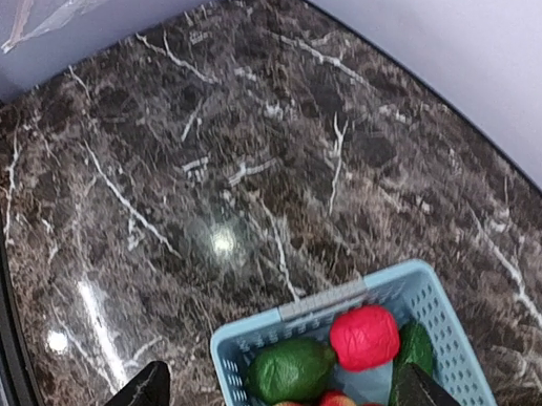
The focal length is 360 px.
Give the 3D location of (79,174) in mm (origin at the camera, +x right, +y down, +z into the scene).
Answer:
(-292, -43, 494)

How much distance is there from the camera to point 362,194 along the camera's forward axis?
17.57 inches

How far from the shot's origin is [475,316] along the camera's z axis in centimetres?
35.3

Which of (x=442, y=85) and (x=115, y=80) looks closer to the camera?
(x=442, y=85)

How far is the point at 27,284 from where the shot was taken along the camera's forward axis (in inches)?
15.91

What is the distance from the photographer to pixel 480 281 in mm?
374

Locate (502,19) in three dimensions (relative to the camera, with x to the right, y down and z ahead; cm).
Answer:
(31.3, -25.1, 37.5)

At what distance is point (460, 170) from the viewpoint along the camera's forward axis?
1.495 ft

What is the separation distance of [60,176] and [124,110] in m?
0.154

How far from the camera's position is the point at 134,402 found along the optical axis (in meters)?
0.070

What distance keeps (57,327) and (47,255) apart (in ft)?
0.347

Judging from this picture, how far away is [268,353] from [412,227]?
0.770ft

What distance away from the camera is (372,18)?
0.604m

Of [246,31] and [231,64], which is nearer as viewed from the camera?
[231,64]

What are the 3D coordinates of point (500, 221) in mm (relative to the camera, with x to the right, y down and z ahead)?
(304, 26, 411)

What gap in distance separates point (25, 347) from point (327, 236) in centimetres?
41.0

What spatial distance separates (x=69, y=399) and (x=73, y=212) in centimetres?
25.3

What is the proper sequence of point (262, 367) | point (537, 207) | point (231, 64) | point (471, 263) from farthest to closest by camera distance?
1. point (231, 64)
2. point (537, 207)
3. point (471, 263)
4. point (262, 367)

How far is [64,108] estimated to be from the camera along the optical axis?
579 millimetres

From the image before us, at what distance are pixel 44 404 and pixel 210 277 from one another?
26.5 cm

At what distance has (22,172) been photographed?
19.97 inches

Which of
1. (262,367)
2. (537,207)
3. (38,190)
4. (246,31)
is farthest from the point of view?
(246,31)

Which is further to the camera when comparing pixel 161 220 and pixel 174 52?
pixel 174 52
